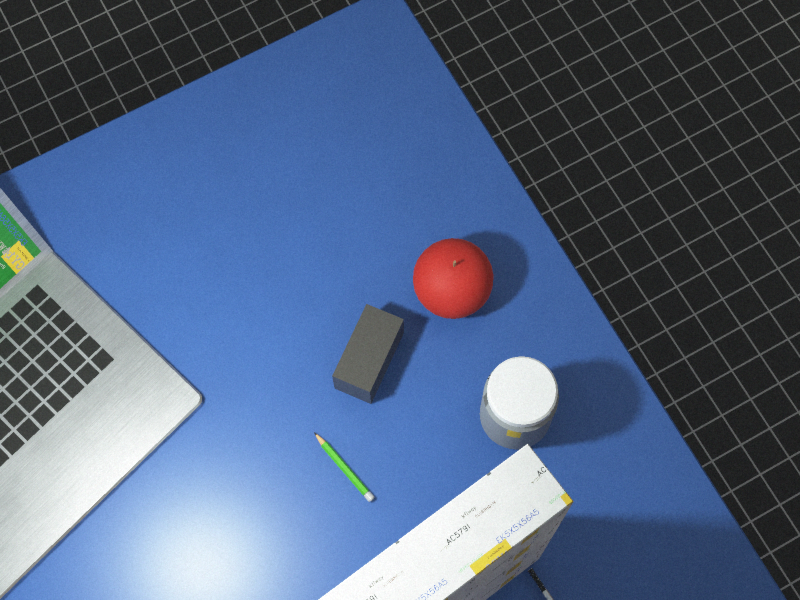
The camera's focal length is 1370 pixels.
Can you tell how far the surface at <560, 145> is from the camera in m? about 2.17 m
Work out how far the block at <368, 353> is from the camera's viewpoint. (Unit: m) about 1.29 m
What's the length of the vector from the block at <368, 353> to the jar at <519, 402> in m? about 0.16 m
